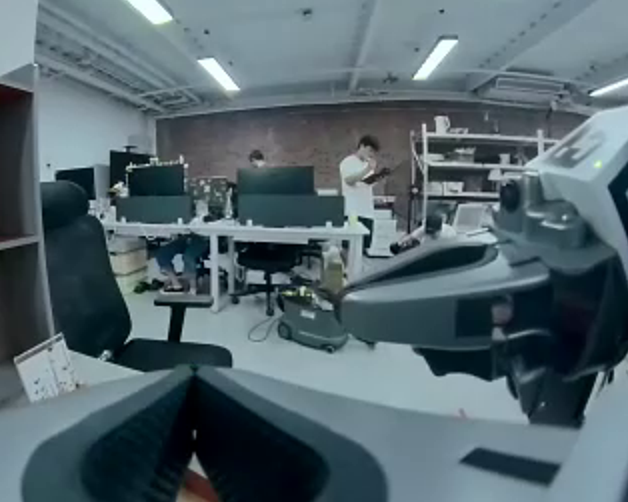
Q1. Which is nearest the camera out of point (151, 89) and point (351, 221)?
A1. Point (351, 221)

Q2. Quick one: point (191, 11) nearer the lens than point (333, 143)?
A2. Yes

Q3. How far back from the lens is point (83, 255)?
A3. 0.89 m

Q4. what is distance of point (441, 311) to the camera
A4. 0.15 m

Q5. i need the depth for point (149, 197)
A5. 2.38 m

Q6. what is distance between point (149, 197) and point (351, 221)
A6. 1.74 m

